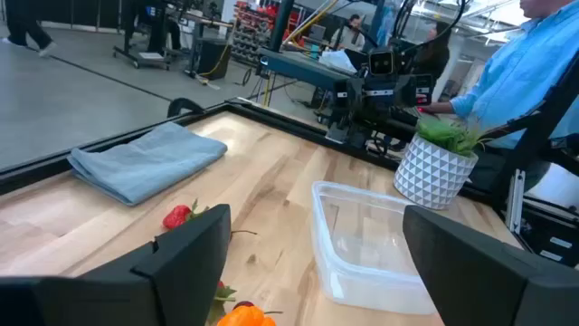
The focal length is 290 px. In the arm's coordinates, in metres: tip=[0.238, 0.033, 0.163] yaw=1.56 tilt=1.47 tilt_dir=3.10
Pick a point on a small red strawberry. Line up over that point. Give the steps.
Small red strawberry: at (177, 216)
Where the gripper would land: below the picture
Offset right in the picture ≈ -0.098 m
Offset up in the picture ≈ 0.175 m
Picture right, in the arm's axes = (cos(yaw), sin(yaw)) = (cos(1.56), sin(1.56)) = (0.011, 1.000)
Picture up, in the arm's axes = (-sin(yaw), cos(yaw)) = (-1.000, 0.011)
Move = offset right · picture right + offset up · picture up = -0.098 · (0.011, 1.000) + 0.175 · (-1.000, 0.011) = (-0.176, -0.096) m
Target = tip + move = (0.238, 0.033) + (-0.176, -0.096) = (0.062, -0.063) m
Distance to move = √((-0.176)² + (-0.096)²) = 0.200 m
Lined up to begin with (within 0.02 m)? 0.200 ≥ 0.02, so no
